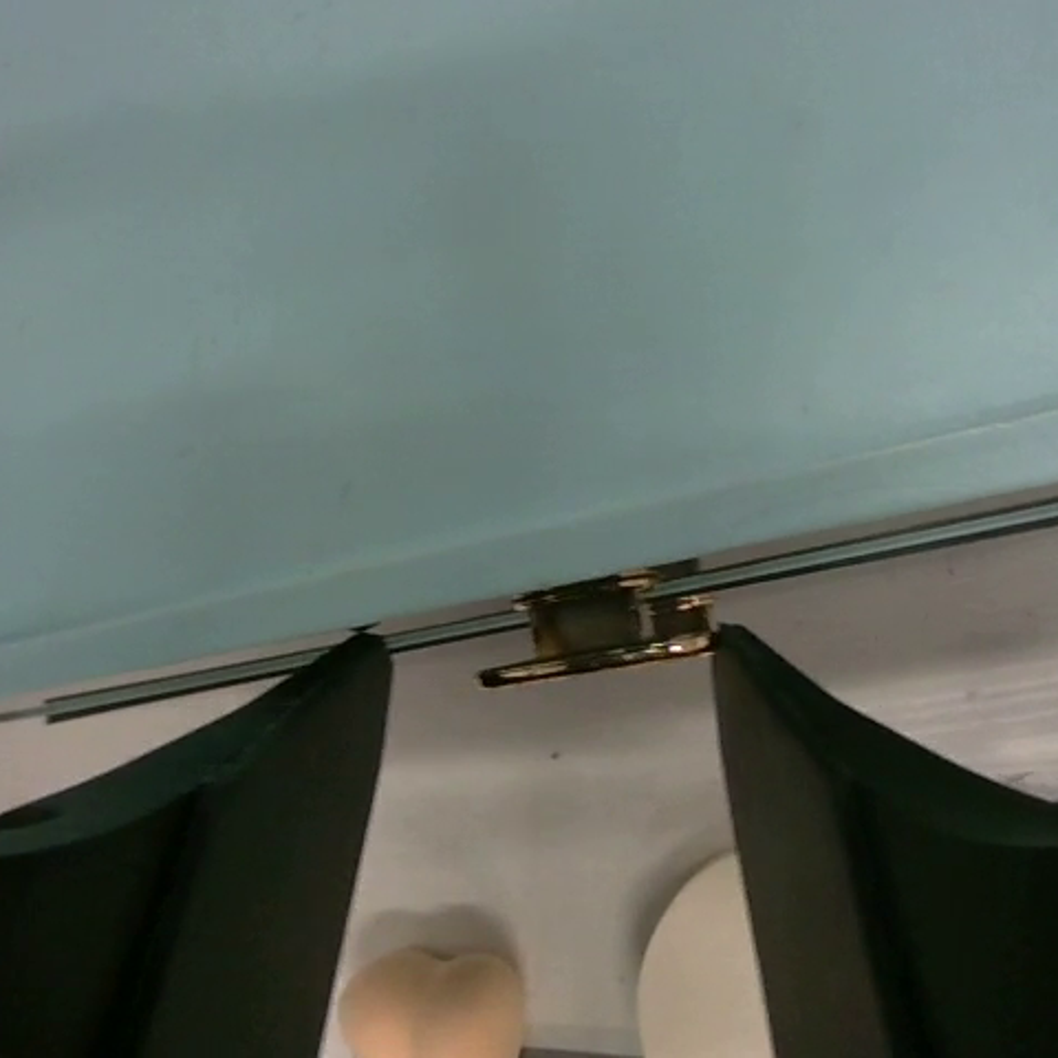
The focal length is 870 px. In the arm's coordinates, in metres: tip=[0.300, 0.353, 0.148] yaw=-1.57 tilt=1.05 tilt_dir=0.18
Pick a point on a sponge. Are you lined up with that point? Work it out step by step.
Sponge: pixel (428, 1003)
Where the gripper would land if lowered vertically: (549, 648)
Error right in the image ≈ -0.067 m
Error up in the image ≈ -0.096 m
Image right, in the arm's axes = (cos(yaw), sin(yaw)) = (cos(-1.57), sin(-1.57)) = (0.001, -1.000)
Image up, in the arm's axes = (-sin(yaw), cos(yaw)) = (1.000, 0.001)
Move = error right · image right + error up · image up = -0.067 · (0.001, -1.000) + (-0.096) · (1.000, 0.001) = (-0.096, 0.067) m
Goal = tip + move = (0.300, 0.353) + (-0.096, 0.067) = (0.204, 0.420) m
Length of the move = √((-0.096)² + 0.067²) = 0.117 m
Lined up (within 0.02 m)? 0.117 ≥ 0.02, so no
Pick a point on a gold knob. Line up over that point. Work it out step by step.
Gold knob: pixel (598, 629)
Where the gripper would land if lowered vertically: (549, 648)
Error right in the image ≈ 0.011 m
Error up in the image ≈ 0.003 m
Image right, in the arm's axes = (cos(yaw), sin(yaw)) = (cos(-1.57), sin(-1.57)) = (0.001, -1.000)
Image up, in the arm's axes = (-sin(yaw), cos(yaw)) = (1.000, 0.001)
Move = error right · image right + error up · image up = 0.011 · (0.001, -1.000) + 0.003 · (1.000, 0.001) = (0.003, -0.011) m
Goal = tip + move = (0.300, 0.353) + (0.003, -0.011) = (0.303, 0.342) m
Length of the move = √(0.003² + (-0.011)²) = 0.011 m
Lined up to begin with (within 0.02 m)? 0.011 < 0.02, so yes
